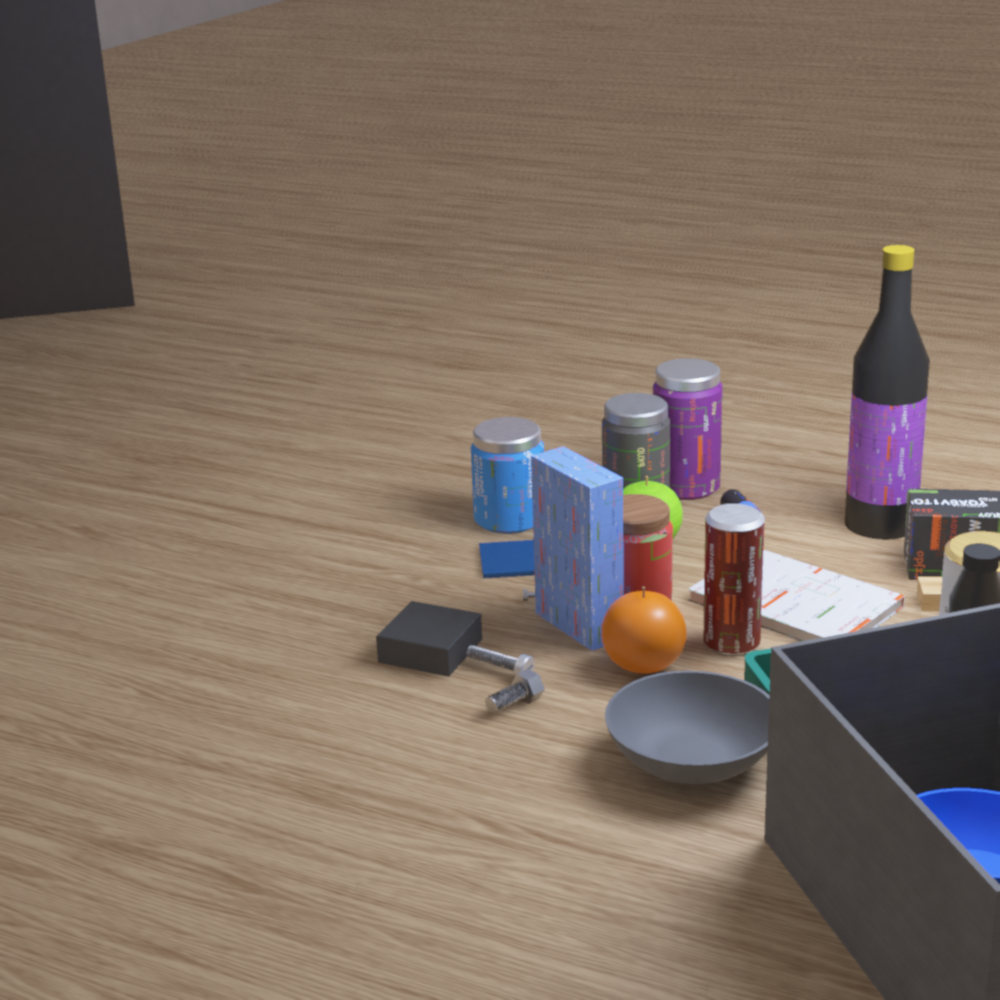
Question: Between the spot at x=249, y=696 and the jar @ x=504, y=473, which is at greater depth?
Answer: the jar @ x=504, y=473

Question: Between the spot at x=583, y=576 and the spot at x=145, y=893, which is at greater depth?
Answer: the spot at x=583, y=576

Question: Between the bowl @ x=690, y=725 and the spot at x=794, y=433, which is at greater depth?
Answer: the spot at x=794, y=433

